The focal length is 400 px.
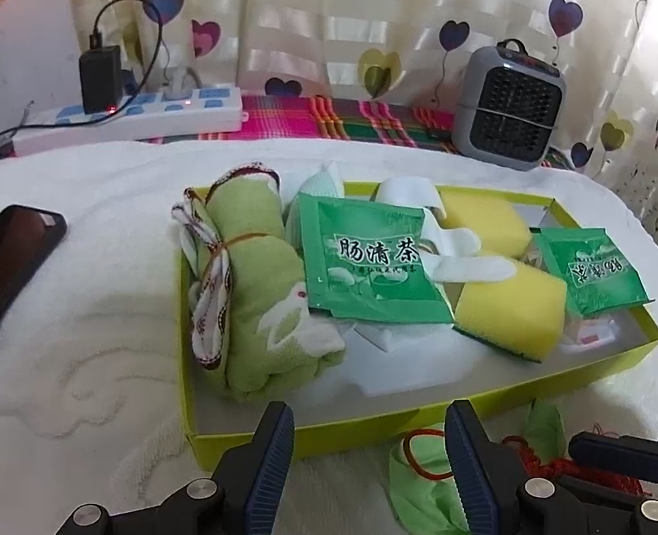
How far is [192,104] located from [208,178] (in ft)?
0.446

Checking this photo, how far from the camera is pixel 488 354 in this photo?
7.85 inches

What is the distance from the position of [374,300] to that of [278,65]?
0.376 m

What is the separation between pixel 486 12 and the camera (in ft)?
1.307

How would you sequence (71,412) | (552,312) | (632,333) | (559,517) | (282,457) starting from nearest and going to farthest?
(559,517)
(282,457)
(71,412)
(552,312)
(632,333)

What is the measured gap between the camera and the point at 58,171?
0.278m

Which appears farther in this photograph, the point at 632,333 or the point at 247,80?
the point at 247,80

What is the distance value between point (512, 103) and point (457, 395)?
1.079 feet

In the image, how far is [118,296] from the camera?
0.651 feet

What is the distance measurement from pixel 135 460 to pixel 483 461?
0.448 feet

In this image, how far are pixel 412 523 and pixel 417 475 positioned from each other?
0.067 ft

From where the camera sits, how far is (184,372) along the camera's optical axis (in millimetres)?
138

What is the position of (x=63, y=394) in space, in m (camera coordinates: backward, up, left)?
(-0.152, -0.055, 0.127)

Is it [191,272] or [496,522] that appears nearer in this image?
[496,522]

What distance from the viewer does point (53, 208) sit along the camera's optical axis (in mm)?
244

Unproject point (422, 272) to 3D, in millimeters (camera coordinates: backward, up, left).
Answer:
(-187, -2, -44)

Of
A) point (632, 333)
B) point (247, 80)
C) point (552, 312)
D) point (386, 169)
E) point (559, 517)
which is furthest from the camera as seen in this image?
point (247, 80)

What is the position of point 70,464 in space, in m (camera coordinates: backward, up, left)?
(-0.130, -0.080, 0.114)

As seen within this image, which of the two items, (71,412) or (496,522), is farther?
(71,412)

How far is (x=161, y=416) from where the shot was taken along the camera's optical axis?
0.156 meters

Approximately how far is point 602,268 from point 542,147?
223 mm

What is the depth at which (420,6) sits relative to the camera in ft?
1.307

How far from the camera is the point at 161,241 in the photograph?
23.3cm
